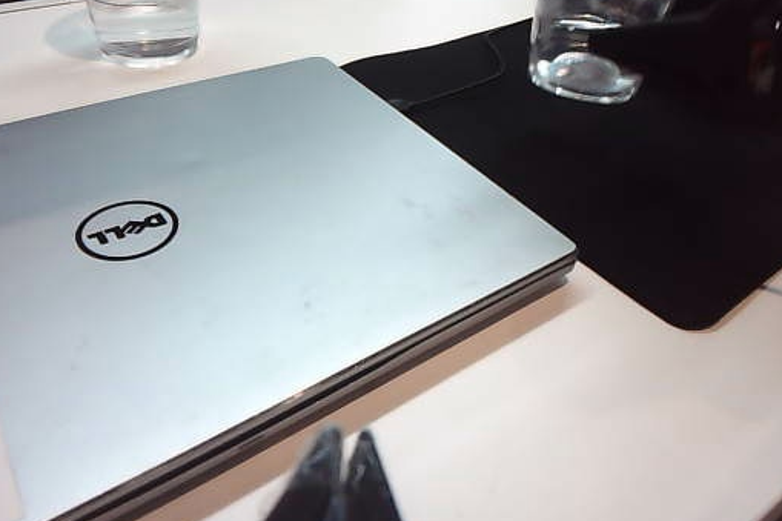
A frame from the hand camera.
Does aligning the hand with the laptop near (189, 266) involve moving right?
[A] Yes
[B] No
[B] No
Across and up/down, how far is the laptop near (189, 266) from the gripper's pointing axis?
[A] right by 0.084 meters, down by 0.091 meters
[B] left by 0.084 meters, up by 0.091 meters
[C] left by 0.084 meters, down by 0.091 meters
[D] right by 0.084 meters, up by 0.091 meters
[C] left by 0.084 meters, down by 0.091 meters
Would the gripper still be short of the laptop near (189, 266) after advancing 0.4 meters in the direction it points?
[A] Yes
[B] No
[B] No
